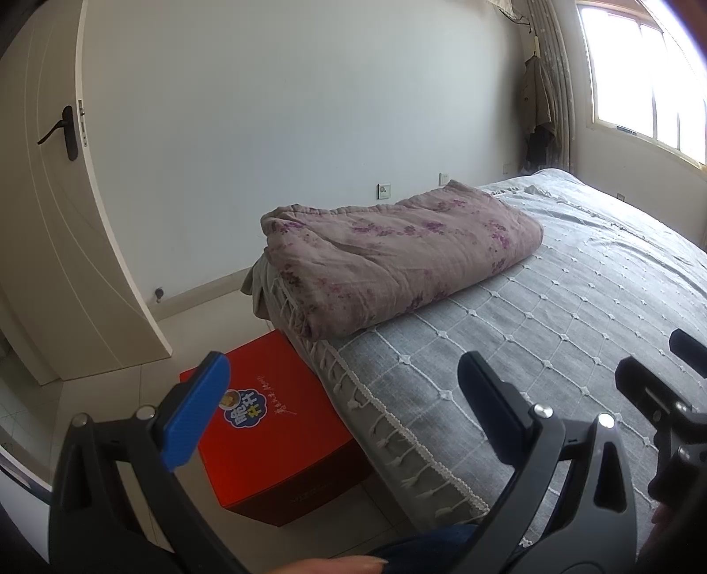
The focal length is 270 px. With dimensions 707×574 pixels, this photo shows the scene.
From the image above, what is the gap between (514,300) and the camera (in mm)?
366

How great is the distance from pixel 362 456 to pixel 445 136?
164.2 cm

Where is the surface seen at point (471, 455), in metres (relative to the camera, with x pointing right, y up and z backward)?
(0.118, -0.162, -0.191)

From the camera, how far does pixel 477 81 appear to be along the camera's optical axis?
1307 mm

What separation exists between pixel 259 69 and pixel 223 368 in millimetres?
1153

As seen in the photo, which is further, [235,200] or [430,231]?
[235,200]

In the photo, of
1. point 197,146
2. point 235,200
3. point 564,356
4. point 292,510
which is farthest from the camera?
point 235,200

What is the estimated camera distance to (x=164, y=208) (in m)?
0.885

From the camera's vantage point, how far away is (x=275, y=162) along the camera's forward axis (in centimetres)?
104.1

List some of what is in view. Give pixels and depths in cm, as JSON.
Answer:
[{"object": "floral quilt", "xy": [398, 256], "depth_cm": 34.1}]

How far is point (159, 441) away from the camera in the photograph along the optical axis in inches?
2.19

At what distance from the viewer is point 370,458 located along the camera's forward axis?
286mm

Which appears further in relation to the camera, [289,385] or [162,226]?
[162,226]

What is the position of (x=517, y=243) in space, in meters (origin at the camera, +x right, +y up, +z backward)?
(0.312, 0.064, -0.414)

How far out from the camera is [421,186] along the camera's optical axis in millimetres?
1481

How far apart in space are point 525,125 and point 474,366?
7.819ft

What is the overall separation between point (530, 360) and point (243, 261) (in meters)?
1.150

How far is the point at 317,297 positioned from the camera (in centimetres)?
29.3
